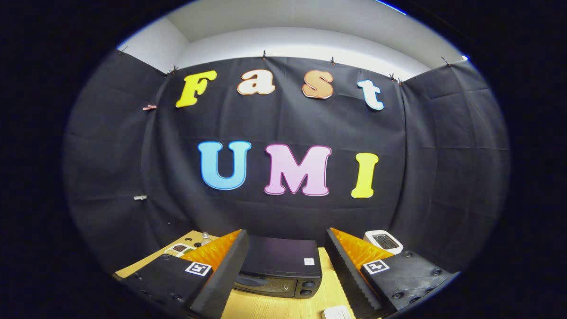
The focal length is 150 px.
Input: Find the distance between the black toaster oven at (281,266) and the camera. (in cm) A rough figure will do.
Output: 33 centimeters from the camera.
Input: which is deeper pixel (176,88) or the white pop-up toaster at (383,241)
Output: pixel (176,88)
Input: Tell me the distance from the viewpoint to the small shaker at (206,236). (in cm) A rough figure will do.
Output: 49 centimeters from the camera.
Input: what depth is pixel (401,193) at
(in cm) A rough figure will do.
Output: It's 81 centimeters away.
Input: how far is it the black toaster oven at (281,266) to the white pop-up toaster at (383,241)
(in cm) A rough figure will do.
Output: Just about 44 centimeters.
